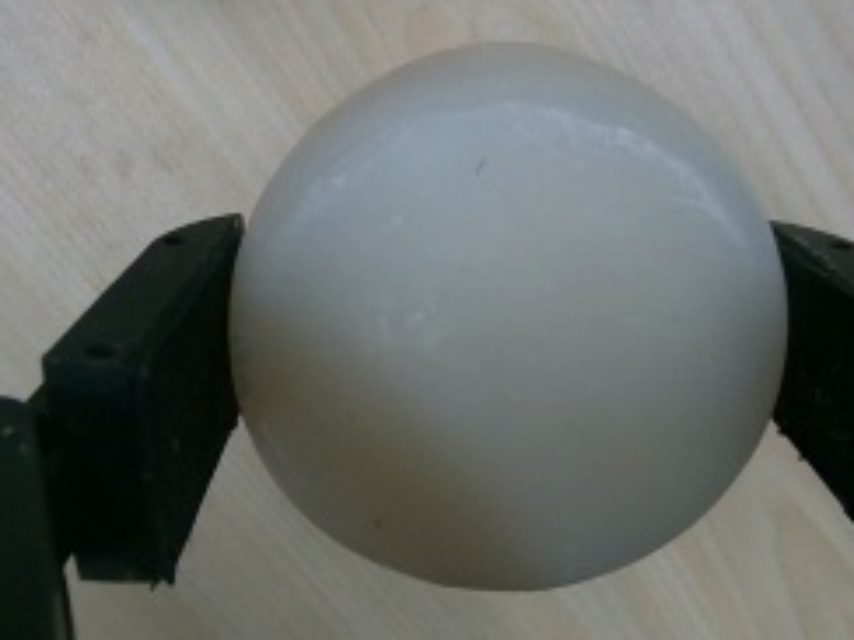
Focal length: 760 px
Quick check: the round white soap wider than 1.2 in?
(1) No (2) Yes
2
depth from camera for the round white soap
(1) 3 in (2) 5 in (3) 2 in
1
